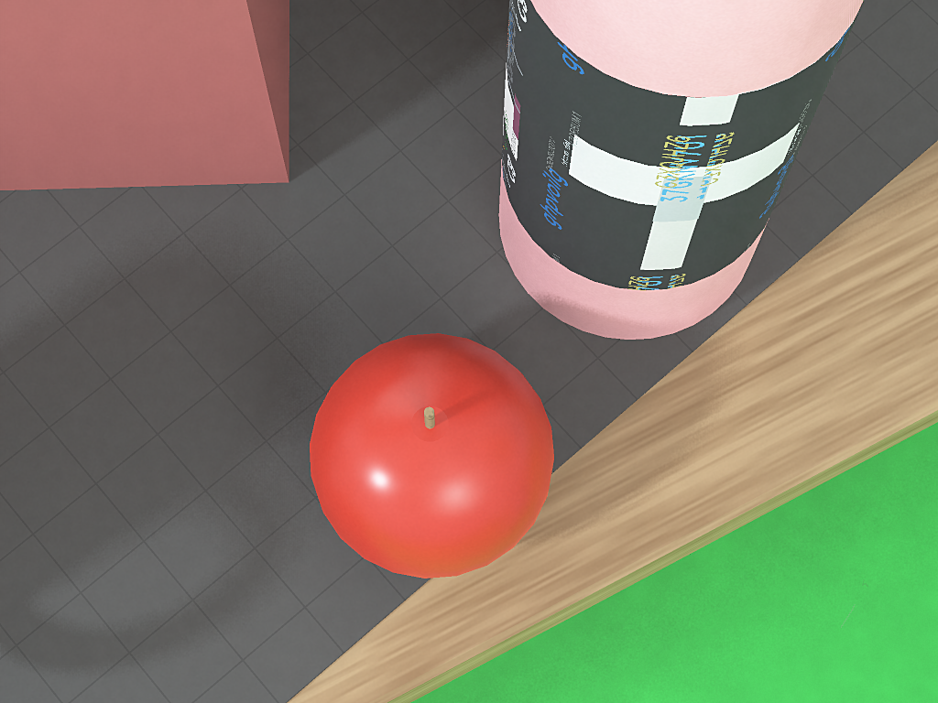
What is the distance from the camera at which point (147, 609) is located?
1.504 ft

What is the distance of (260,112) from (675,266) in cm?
12.0

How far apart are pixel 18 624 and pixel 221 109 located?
150 millimetres

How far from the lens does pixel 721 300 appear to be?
1.582 feet

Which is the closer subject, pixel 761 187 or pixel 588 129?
pixel 588 129

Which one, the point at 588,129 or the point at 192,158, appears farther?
the point at 192,158

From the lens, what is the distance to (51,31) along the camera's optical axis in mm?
412

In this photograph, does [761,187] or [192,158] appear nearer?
[761,187]

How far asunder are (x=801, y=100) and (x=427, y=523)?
0.449 ft

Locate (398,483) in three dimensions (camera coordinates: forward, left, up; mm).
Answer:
(413, 17, -32)

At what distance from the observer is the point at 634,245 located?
41.8 cm

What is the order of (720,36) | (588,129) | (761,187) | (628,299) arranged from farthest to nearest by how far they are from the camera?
(628,299) > (761,187) > (588,129) > (720,36)

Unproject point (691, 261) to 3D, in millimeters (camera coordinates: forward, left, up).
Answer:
(430, -57, 23)

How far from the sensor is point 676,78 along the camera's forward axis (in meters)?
0.335

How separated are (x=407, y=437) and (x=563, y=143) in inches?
3.28

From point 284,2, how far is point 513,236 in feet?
0.342

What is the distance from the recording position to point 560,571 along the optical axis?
46.4cm

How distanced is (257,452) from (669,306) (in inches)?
4.80

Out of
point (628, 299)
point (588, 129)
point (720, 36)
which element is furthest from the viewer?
point (628, 299)

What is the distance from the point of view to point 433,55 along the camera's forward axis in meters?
0.513

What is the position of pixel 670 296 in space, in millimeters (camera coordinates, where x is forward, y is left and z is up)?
(452, -54, 15)

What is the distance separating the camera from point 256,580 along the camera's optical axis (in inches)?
18.16

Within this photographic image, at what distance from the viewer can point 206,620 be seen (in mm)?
458
